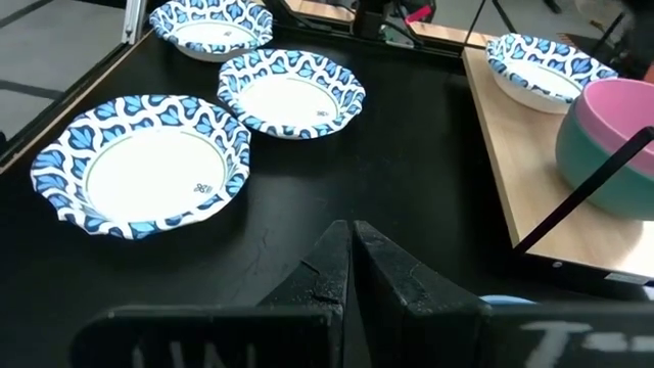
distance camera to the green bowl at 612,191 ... 29 centimetres
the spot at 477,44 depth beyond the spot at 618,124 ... 30 centimetres
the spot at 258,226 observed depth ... 32 centimetres
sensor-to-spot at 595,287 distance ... 31 centimetres
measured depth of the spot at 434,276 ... 7 centimetres
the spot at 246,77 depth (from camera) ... 44 centimetres
